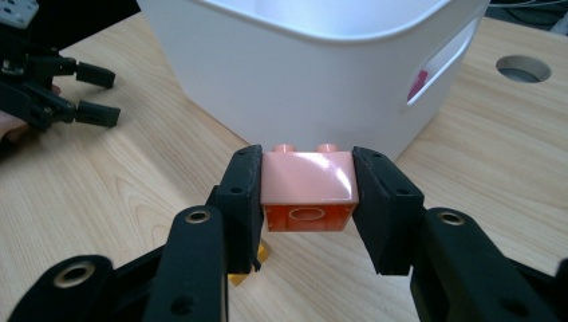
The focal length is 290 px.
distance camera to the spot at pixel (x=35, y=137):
34.1 cm
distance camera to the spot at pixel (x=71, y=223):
26.1 cm
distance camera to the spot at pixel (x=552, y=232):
20.5 cm
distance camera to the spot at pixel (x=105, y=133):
32.9 cm
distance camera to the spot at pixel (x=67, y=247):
24.6 cm
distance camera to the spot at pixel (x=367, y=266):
20.6 cm
